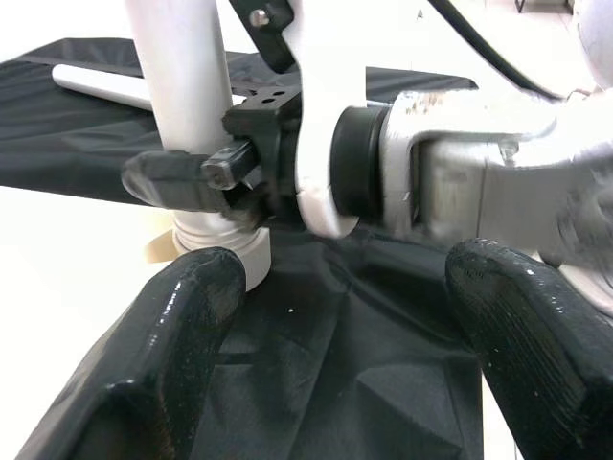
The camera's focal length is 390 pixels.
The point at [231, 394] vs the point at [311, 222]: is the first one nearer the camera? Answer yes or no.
no
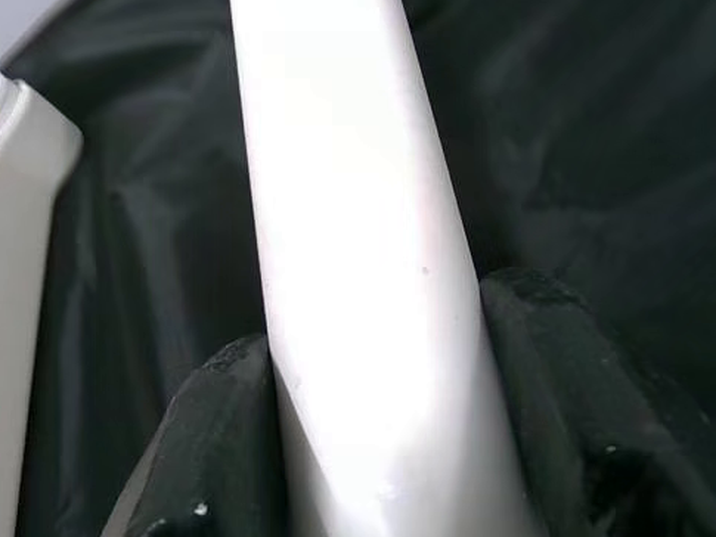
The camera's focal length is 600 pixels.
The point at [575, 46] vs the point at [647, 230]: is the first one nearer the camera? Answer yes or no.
no
